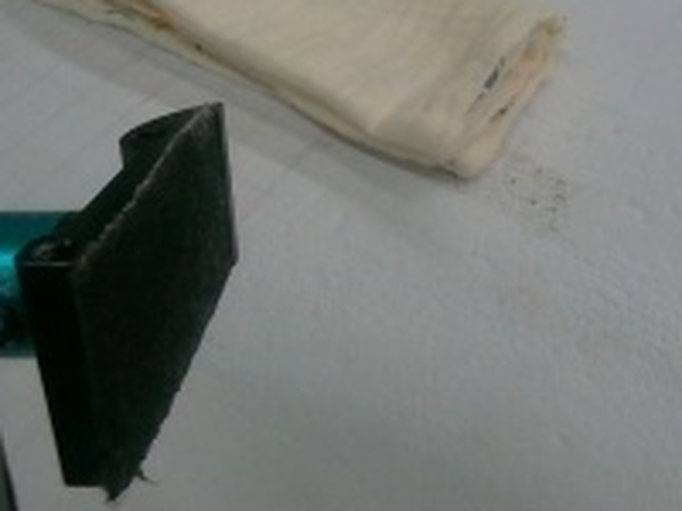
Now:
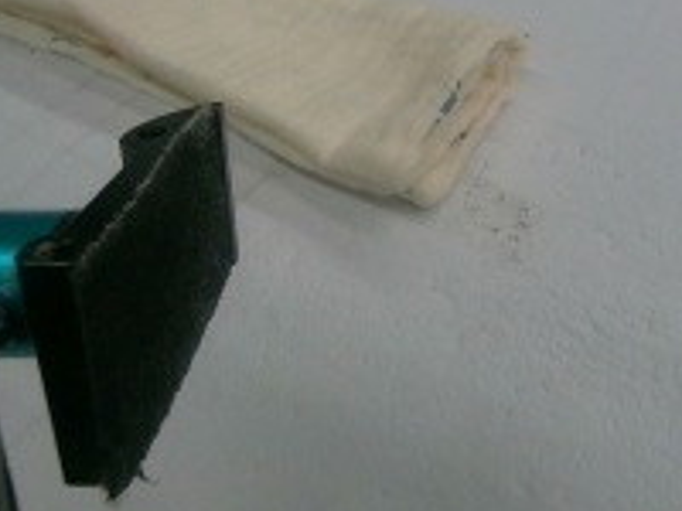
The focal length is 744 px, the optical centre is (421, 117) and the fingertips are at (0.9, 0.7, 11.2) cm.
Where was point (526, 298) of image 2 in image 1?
[563, 265]
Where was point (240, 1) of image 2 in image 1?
out of view
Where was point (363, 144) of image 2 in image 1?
[409, 116]
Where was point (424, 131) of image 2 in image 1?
[467, 105]
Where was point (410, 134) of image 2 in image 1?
[454, 108]
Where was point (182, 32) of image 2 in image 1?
[234, 6]
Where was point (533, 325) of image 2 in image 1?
[569, 290]
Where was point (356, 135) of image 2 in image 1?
[402, 107]
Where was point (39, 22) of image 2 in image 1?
out of view
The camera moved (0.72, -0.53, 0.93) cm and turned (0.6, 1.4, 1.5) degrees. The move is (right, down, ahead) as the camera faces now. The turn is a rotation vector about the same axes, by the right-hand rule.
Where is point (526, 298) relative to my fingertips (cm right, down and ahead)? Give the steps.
In image 1: (563, 265)
Lens distortion: small
Corrected for the turn = (563, 265) rotated by (-0.6, -1.4, -1.5) degrees = (548, 269)
Disparity in y = 269 − 298 = -29 px
Pixels from centre = 269 − 117 = 152 px
Depth = (focal length × move down − pixels from centre × move ahead) / disparity = (744 × (-0.53) − 152 × 0.93) / (-29) = (-394.32 − 141.36) / (-29) = -535.68 / (-29) = 18.5 cm
Right of the camera = (x − centre x) × depth / focal length = (526 − 421) × 18.5 / 744 = 2.6 cm
Down from the camera = (y − centre y) × depth / focal length = (298 − 117) × 18.5 / 744 = 4.5 cm
Offset = (right, down, depth) − fingertips = (2.6, 4.5, 18.5) − (0.9, 0.7, 11.2) = (1.7, 3.8, 7.3) cm
Is that point where the fingertips would close? no
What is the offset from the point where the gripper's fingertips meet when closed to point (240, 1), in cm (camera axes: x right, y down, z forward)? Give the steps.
In image 1: out of view, so can't triangulate
Estimated depth ≈ 25.1 cm
Right of the camera = (x − centre x) × depth / focal length = (240 − 421) × 25.1 / 744 = -6.1 cm
Down from the camera = (y − centre y) × depth / focal length = (1 − 117) × 25.1 / 744 = -3.9 cm
Offset = (right, down, depth) − fingertips = (-6.1, -3.9, 25.1) − (0.9, 0.7, 11.2) = (-7.0, -4.6, 13.9) cm
Is that point where the fingertips would close? no
